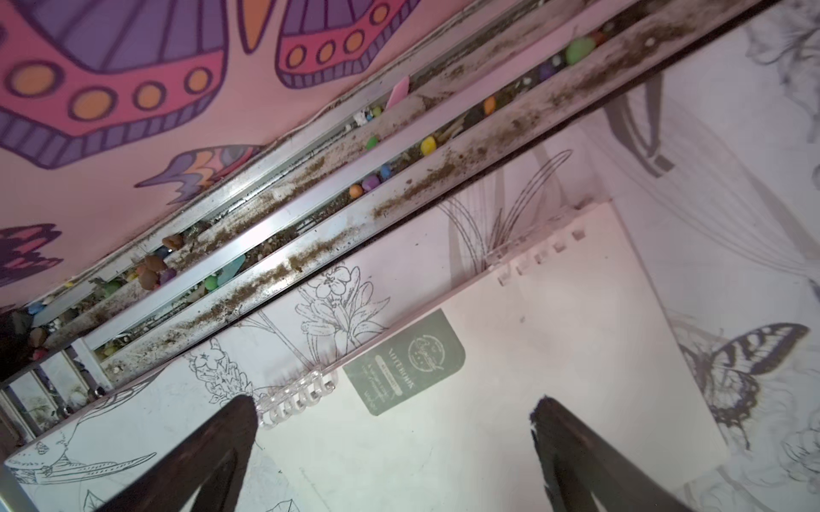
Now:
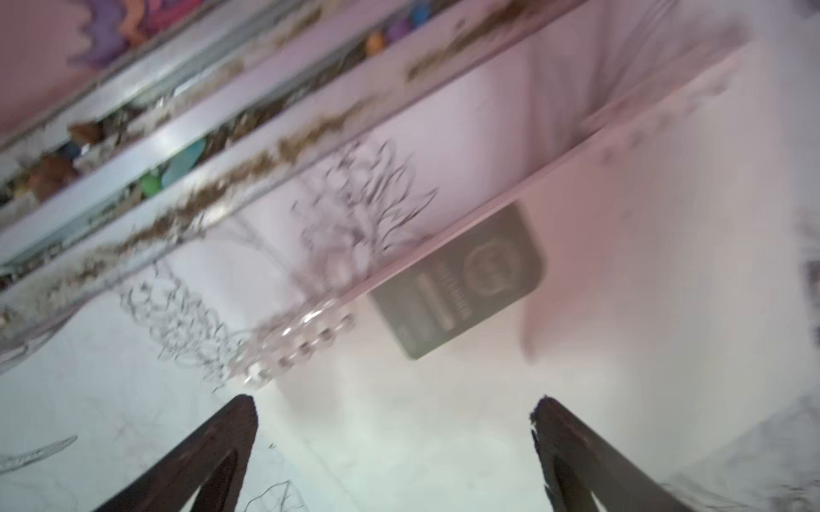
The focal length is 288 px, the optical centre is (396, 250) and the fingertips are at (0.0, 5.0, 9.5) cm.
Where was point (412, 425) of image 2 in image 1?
[376, 465]
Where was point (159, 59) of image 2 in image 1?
[220, 194]
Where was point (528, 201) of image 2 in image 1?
[449, 309]
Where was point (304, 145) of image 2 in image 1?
[307, 259]
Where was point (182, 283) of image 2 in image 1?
[226, 354]
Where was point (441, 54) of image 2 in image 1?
[397, 200]
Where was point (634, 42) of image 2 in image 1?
[521, 202]
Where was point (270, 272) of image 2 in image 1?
[281, 349]
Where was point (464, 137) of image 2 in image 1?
[406, 264]
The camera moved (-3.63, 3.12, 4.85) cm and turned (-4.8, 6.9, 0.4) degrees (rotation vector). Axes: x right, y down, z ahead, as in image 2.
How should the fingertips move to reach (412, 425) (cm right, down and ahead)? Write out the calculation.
Same point in image 1: (376, 465)
Lens distortion: small
Corrected for the turn = (376, 465) rotated by (4.8, -6.9, -0.4) degrees = (344, 433)
Disparity in x = 344 - 412 = -68 px
Pixels from centre = 344 - 396 = -52 px
Depth = (focal length · move right - pixels from centre · move ahead) / disparity = (288 · (-3.63) - (-52) · 4.85) / (-68) = (-1045.44 - (-252.2)) / (-68) = -793.24 / (-68) = 11.7 cm
Right of the camera ≈ 0.7 cm
Down from the camera ≈ 6.7 cm
Offset = (right, down, depth) - fingertips = (0.7, 6.7, 11.7) - (0.0, 5.0, 9.5) = (0.7, 1.7, 2.2) cm
Would the fingertips close on that exact spot? no
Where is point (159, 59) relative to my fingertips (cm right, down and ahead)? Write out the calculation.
Same point in image 1: (220, 194)
Lens distortion: small
Corrected for the turn = (220, 194) rotated by (4.8, -6.9, -0.4) degrees = (163, 164)
Disparity in y = 164 - 59 = 105 px
Pixels from centre = 164 - 250 = -86 px
Depth = (focal length · move down - pixels from centre · move ahead) / disparity = (288 · 3.12 - (-86) · 4.85) / 105 = (898.56 - (-417.1)) / 105 = 1315.66 / 105 = 12.5 cm
Right of the camera ≈ -10.3 cm
Down from the camera ≈ -7.8 cm
Offset = (right, down, depth) - fingertips = (-10.3, -7.8, 12.5) - (0.0, 5.0, 9.5) = (-10.3, -12.8, 3.0) cm
Would the fingertips close on that exact spot? no
